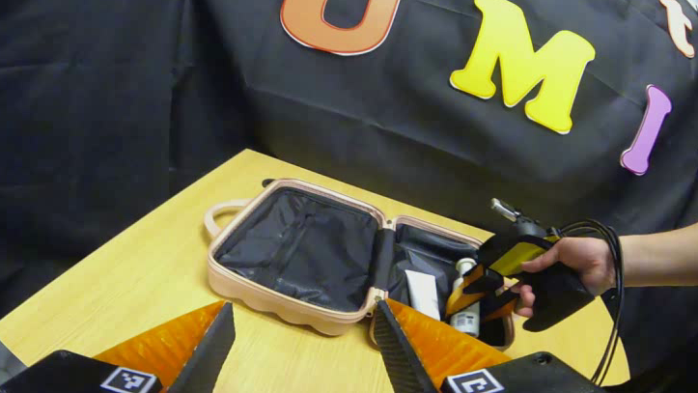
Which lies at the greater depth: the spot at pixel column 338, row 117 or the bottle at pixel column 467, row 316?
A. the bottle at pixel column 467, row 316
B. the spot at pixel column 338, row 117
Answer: B
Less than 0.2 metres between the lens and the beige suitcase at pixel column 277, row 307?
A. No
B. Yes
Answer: A
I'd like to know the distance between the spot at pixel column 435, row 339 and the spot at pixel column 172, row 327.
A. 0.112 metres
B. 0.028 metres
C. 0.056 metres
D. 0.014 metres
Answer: A
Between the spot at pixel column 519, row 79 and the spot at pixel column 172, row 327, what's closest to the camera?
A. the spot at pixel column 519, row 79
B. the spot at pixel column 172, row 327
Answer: B
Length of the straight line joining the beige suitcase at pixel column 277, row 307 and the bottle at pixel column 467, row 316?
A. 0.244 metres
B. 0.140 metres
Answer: A
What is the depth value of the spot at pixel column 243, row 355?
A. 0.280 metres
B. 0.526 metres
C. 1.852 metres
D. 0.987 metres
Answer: A
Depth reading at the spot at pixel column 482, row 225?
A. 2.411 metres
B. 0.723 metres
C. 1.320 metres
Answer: B
